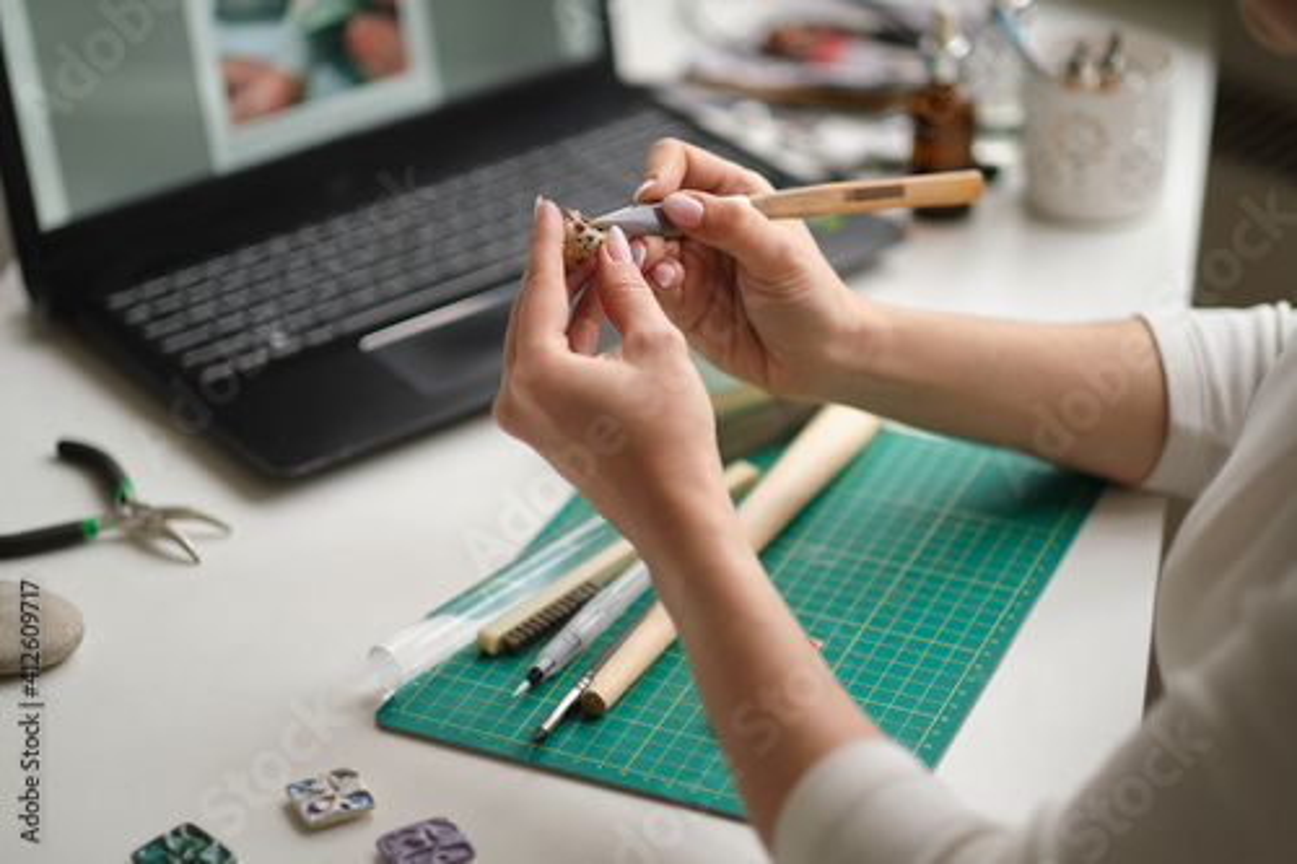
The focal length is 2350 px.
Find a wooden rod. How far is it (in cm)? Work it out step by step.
Pixel: (758, 530)
Edges: (584, 709), (859, 411)
Size in the image = sqrt((859 - 584)**2 + (709 - 411)**2) = 405 px
True size ~ 18.9 cm
Distance = focal length * true size / size in the image = 2350 * 18.9 / 405 = 109.7 cm
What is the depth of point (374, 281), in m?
1.236
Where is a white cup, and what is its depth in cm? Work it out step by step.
Pixel: (1098, 131)
Edges: (1080, 219), (1121, 29)
Size in the image = sqrt((1121 - 1080)**2 + (219 - 29)**2) = 194 px
True size ~ 10.8 cm
Distance = focal length * true size / size in the image = 2350 * 10.8 / 194 = 130.8 cm
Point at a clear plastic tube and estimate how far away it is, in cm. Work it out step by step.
Pixel: (481, 605)
Edges: (372, 675), (608, 525)
Size in the image = sqrt((608 - 372)**2 + (675 - 525)**2) = 280 px
True size ~ 12.3 cm
Distance = focal length * true size / size in the image = 2350 * 12.3 / 280 = 103.2 cm
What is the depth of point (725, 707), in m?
0.885
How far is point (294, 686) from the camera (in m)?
1.009
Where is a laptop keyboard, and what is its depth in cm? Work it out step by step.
Pixel: (382, 252)
Edges: (149, 341), (688, 133)
Size in the image = sqrt((688 - 149)**2 + (341 - 133)**2) = 578 px
True size ~ 30.7 cm
Distance = focal length * true size / size in the image = 2350 * 30.7 / 578 = 124.8 cm
